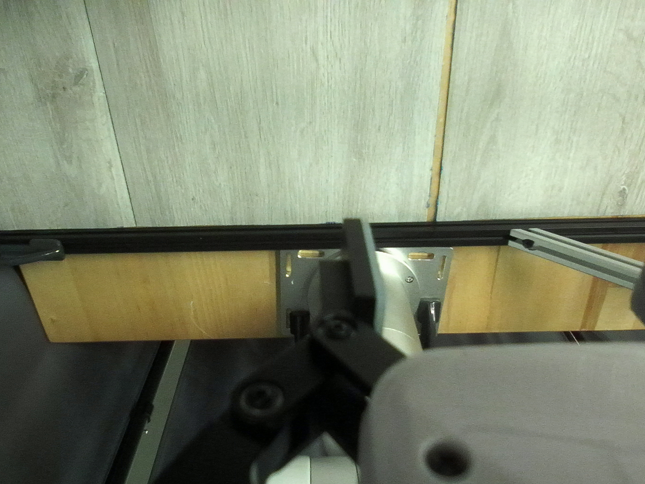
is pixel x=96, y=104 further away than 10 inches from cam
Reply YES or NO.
YES
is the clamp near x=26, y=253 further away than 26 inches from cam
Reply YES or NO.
NO
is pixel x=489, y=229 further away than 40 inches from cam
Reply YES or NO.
NO
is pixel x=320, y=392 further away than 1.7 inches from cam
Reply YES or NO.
YES
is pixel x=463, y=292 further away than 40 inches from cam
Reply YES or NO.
NO
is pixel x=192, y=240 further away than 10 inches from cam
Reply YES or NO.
YES
